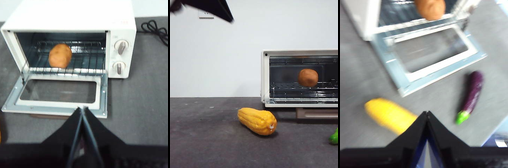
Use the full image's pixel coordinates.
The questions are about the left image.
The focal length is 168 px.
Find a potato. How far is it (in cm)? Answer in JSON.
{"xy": [60, 55], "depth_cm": 48.9}
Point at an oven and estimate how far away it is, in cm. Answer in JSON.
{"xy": [81, 11], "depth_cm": 49.2}
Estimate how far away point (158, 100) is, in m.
0.508
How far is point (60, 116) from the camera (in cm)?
49.3
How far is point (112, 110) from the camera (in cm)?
49.4
